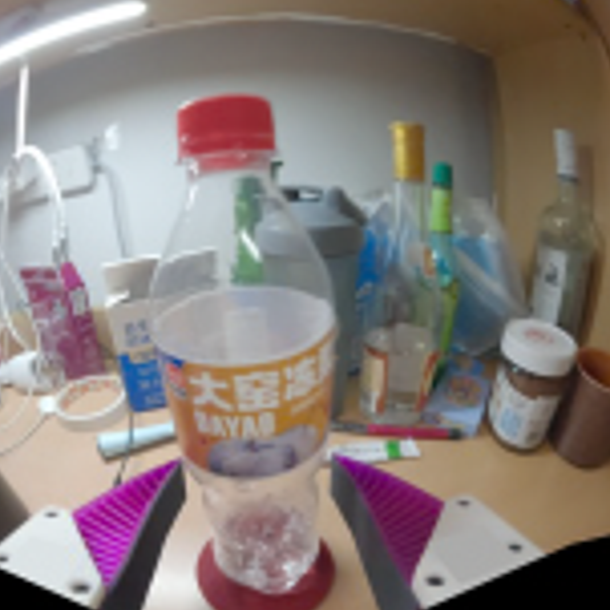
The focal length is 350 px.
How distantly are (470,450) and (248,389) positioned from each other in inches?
11.48

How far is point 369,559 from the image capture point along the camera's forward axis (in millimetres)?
90

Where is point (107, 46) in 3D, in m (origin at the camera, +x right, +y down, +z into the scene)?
(-0.323, -0.468, 0.412)

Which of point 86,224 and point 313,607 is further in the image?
point 86,224

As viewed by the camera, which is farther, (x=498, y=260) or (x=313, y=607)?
(x=498, y=260)

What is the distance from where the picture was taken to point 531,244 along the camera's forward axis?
43.6cm

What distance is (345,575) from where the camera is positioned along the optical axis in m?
0.183

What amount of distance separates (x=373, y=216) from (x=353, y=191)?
8.12 inches

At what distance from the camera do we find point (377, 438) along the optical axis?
31.8 centimetres

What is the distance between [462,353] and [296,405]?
39.5 centimetres

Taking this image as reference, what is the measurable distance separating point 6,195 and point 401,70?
72.0 centimetres

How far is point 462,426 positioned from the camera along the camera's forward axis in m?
0.316

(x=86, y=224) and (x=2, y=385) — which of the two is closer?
(x=2, y=385)

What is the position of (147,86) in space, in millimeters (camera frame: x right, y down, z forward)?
(-245, -369, 458)

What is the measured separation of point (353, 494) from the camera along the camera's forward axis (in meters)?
0.117

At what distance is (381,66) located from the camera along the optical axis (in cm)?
48.7

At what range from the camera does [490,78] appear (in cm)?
44.4

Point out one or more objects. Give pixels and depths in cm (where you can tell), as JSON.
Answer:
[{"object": "pink carton", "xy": [62, 313], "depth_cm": 35.7}, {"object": "clear plastic bottle", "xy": [244, 300]}, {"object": "red cap", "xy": [224, 131], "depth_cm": 9.3}, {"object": "clear glass", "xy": [268, 515]}, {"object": "strip light", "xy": [30, 50]}, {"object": "pale worktop", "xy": [527, 486], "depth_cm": 23.9}]
